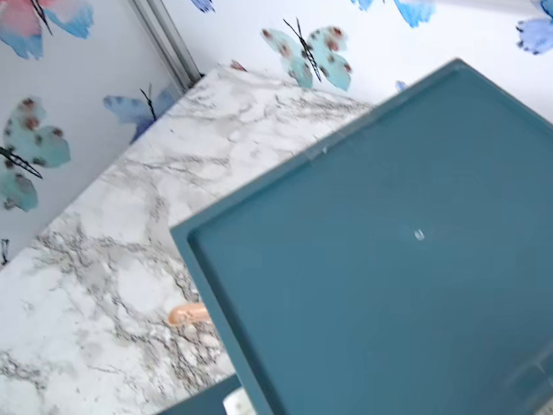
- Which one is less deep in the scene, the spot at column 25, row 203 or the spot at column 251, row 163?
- The spot at column 251, row 163
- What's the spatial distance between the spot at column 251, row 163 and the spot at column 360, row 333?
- 0.471 m
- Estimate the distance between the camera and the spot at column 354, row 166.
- 0.251 m
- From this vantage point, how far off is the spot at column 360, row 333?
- 0.190 m
